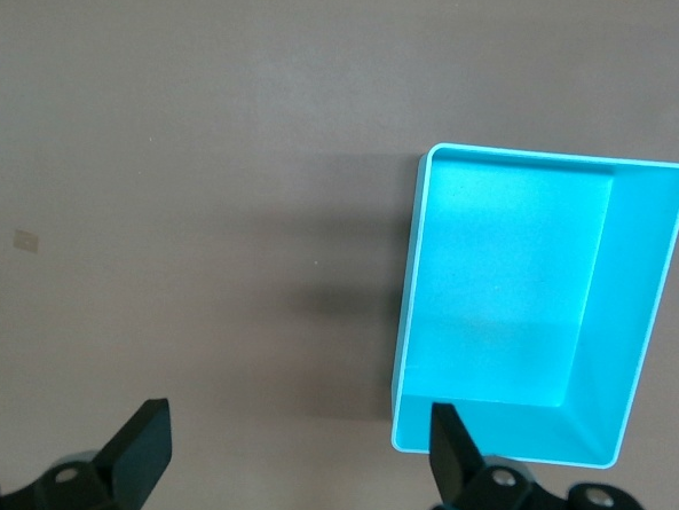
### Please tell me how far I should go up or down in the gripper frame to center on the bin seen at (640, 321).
4.0 cm down

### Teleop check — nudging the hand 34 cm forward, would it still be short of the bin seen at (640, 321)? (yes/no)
no

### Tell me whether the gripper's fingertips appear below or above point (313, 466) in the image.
above

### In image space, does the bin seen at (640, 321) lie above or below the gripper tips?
above

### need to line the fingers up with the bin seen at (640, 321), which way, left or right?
right

